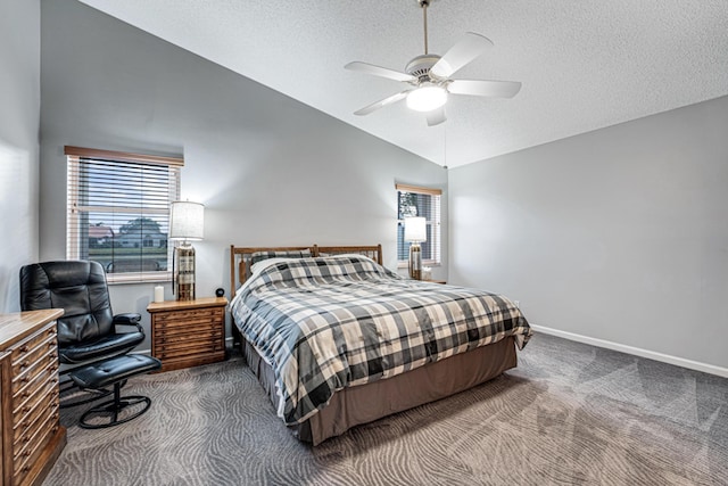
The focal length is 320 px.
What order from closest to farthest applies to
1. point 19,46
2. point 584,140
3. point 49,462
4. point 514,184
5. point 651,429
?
1. point 49,462
2. point 651,429
3. point 19,46
4. point 584,140
5. point 514,184

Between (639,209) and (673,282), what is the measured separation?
81cm

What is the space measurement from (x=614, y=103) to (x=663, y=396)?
109 inches

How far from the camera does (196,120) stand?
364cm

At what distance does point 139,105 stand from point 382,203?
324 centimetres

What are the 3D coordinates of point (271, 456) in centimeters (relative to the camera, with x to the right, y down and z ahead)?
(-54, 125, 189)

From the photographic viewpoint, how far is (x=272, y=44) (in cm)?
327

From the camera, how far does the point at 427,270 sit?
5.09m

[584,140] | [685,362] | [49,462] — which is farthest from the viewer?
[584,140]

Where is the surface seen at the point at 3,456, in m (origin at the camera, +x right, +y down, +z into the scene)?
(-1.55, 0.92, 1.39)

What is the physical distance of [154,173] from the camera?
11.4 ft

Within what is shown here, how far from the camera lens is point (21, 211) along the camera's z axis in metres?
2.60

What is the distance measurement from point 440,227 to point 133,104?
458 cm

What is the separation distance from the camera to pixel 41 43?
2977mm

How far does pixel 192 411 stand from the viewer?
2396mm

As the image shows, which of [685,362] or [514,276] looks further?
[514,276]

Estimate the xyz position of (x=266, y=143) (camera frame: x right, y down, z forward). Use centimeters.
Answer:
(-123, -125, 407)

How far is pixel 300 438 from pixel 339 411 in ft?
0.89

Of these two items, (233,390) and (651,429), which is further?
(233,390)

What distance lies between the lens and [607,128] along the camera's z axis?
371 centimetres

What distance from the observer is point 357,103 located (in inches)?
159

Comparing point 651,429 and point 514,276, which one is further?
point 514,276

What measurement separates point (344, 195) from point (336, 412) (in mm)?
3195
